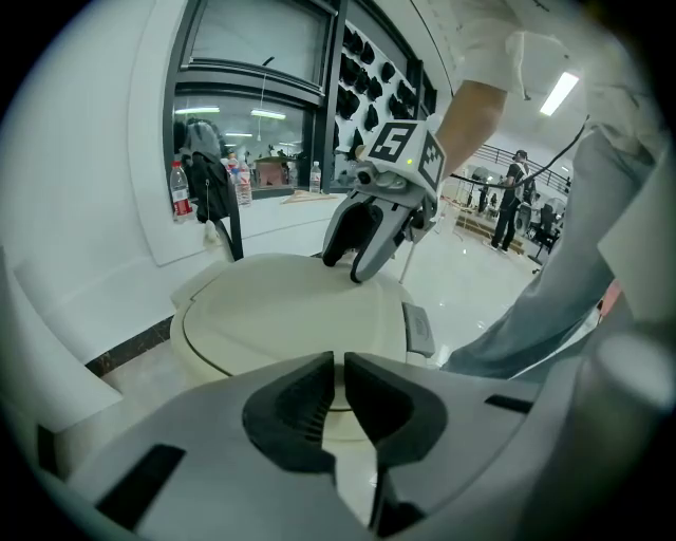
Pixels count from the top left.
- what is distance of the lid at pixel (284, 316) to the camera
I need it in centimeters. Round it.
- approx. 14 centimeters
